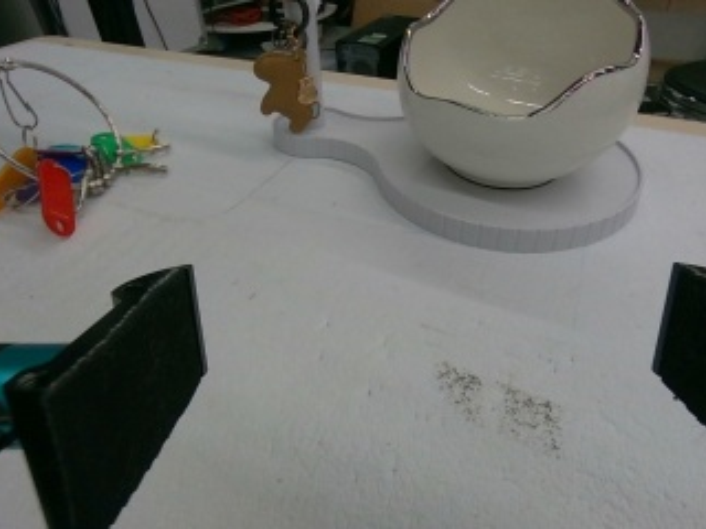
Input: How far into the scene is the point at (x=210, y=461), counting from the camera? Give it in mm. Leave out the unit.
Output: 174
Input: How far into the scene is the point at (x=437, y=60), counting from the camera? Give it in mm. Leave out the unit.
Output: 296
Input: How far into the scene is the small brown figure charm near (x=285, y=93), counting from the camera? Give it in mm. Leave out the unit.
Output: 321
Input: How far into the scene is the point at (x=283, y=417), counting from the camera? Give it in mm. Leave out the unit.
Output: 187
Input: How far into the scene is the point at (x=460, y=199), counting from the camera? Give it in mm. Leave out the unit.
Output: 273
